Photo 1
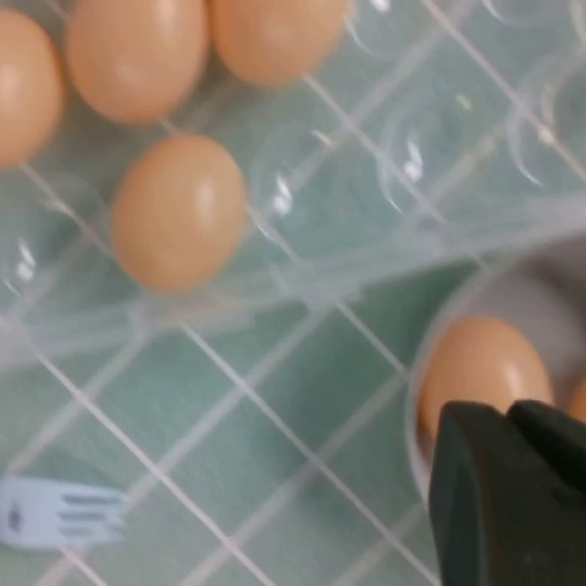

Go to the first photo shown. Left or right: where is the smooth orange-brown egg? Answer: left
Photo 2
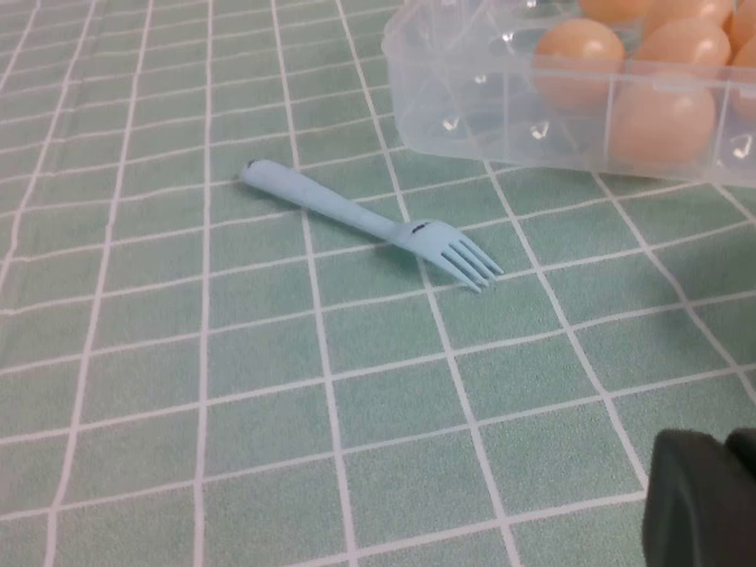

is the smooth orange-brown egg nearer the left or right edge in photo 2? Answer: right
